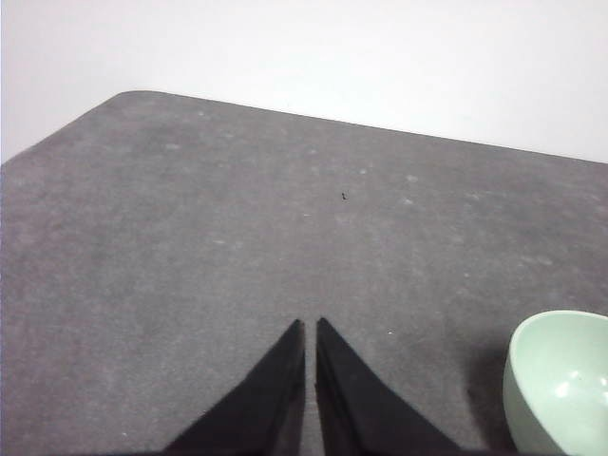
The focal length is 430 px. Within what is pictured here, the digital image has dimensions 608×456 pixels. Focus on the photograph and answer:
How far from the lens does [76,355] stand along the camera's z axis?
0.251 metres

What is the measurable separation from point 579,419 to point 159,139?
50.2 centimetres

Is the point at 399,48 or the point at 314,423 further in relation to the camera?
the point at 399,48

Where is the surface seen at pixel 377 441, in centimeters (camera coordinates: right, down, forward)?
(1.0, 3.3, 6.8)

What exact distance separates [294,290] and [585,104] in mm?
640

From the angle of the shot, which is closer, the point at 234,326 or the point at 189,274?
the point at 234,326

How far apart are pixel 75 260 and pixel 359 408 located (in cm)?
30.5

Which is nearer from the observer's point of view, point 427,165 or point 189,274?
point 189,274

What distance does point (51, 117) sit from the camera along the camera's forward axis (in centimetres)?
71.4

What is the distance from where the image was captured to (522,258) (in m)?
0.427

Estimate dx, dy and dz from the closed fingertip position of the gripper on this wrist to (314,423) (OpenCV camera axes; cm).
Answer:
(0.1, 7.7, 11.4)

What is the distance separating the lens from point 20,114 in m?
0.710

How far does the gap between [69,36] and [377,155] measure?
0.495 m

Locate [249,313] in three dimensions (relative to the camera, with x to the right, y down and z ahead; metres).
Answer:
(-0.043, 0.059, 0.302)

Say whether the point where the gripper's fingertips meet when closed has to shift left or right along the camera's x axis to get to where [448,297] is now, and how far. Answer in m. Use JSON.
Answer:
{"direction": "right", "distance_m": 0.112}

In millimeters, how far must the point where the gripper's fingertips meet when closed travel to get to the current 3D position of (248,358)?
159

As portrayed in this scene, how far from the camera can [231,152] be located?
0.538 m

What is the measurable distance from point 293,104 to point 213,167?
263 millimetres

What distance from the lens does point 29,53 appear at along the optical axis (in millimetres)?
662

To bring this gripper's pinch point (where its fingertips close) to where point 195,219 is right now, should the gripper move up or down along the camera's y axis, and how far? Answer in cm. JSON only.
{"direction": "up", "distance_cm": 3.8}

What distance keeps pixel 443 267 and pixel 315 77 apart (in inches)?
16.37

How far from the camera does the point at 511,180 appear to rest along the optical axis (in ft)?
1.982

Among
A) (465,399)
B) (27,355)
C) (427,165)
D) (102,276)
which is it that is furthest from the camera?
(427,165)

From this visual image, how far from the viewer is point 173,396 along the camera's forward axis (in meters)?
0.238

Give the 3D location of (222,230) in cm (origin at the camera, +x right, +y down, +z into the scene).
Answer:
(-7.9, 0.2, 38.6)

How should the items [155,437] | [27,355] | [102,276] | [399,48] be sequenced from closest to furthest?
[155,437]
[27,355]
[102,276]
[399,48]

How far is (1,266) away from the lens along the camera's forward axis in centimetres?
30.3
